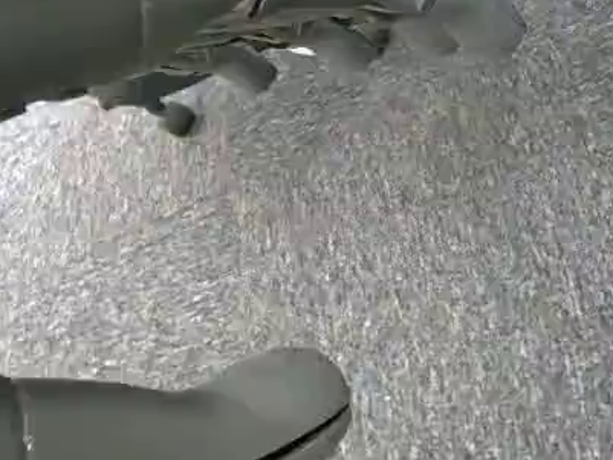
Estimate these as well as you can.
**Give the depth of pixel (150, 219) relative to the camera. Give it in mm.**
Looks like 945 mm.

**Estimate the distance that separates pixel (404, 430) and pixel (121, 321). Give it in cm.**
43.8 cm or so.

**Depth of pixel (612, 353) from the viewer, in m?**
0.569 m, roughly.

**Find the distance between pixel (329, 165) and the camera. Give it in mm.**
Depth: 806 mm.

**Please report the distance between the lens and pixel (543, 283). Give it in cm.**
62.0 cm from the camera.

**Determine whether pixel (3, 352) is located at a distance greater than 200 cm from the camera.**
no

